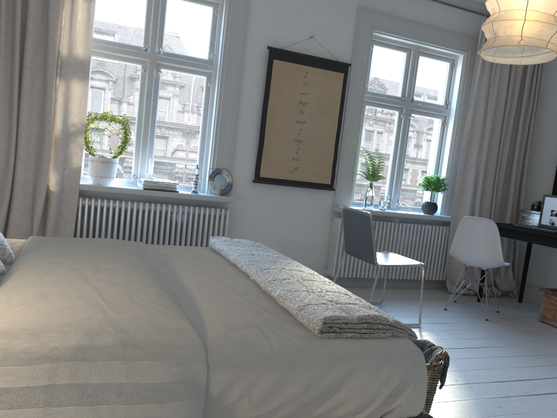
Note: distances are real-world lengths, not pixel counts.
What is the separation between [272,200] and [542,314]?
2.48 m

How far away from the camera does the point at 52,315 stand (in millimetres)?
1258

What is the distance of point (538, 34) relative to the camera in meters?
1.85

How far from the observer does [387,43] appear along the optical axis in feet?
14.9

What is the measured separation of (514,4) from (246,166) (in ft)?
8.40

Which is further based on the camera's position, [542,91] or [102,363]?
[542,91]

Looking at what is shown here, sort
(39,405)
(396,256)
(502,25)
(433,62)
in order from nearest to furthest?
(39,405)
(502,25)
(396,256)
(433,62)

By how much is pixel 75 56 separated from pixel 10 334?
8.91ft

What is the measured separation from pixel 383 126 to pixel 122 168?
8.05 ft

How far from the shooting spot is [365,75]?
4.38 m

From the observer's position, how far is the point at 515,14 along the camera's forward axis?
1.87 metres

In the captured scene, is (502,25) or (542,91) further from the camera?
(542,91)

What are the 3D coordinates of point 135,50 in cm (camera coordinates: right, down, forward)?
(-112, -131, 377)

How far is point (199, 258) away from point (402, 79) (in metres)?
3.23

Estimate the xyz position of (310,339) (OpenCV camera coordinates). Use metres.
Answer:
(0.09, 0.35, 1.41)

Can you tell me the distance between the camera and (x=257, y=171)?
4125 millimetres

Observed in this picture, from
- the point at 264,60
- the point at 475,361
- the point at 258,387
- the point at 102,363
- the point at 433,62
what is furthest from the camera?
the point at 433,62

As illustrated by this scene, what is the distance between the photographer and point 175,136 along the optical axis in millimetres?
3993

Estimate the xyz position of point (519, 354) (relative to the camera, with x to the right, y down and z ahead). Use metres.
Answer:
(1.58, 0.89, 3.15)

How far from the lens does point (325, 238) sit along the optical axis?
4.47 metres

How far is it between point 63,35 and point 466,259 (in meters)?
3.48

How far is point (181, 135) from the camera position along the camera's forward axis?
13.2 ft

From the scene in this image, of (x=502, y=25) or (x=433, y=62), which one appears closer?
(x=502, y=25)
